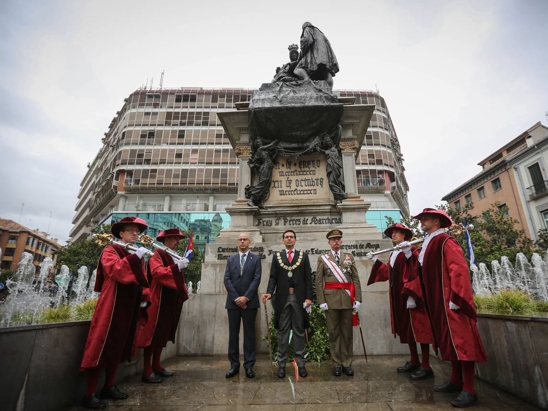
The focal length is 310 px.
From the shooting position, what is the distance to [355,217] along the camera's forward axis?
267 inches

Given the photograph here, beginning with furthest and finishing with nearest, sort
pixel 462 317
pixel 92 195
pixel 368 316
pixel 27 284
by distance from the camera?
pixel 92 195 > pixel 27 284 > pixel 368 316 > pixel 462 317

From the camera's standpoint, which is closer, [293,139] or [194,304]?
[194,304]

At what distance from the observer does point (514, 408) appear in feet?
9.76

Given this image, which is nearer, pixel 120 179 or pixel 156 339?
pixel 156 339

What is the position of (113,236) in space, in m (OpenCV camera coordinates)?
(-2.13, 0.42, 4.24)

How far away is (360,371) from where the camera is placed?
4.40m

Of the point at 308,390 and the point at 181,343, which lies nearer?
the point at 308,390

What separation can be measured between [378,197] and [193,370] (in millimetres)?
38529

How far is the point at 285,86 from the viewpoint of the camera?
8101mm

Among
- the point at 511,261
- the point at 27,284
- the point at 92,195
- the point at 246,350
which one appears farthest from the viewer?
the point at 92,195

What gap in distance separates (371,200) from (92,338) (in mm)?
38579

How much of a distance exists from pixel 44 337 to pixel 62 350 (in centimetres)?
31

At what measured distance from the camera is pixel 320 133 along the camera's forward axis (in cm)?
764

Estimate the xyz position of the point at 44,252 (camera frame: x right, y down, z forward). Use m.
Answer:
(-55.15, 11.34, 77.74)

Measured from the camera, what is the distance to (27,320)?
4117 millimetres

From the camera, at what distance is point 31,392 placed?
10.0 feet

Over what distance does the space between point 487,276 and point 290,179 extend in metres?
13.6

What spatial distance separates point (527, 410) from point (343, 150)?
603cm

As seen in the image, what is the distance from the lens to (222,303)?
5890 millimetres

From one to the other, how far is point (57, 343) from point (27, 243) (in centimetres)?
8556

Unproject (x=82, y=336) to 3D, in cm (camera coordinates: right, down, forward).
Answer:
(-226, 155, 378)

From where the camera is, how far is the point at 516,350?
332cm
